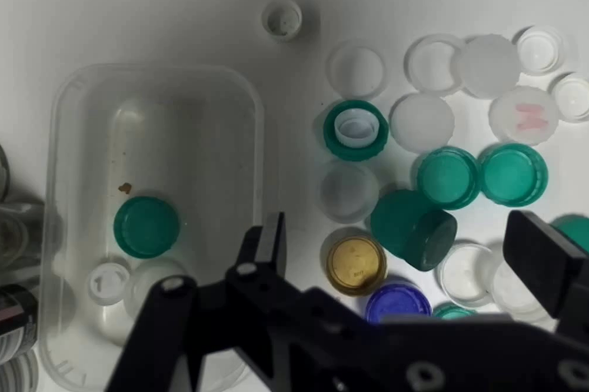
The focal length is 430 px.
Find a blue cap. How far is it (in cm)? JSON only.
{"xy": [398, 300], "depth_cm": 26.8}
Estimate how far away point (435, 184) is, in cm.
27.3
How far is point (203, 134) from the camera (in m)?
0.282
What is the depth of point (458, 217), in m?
0.276
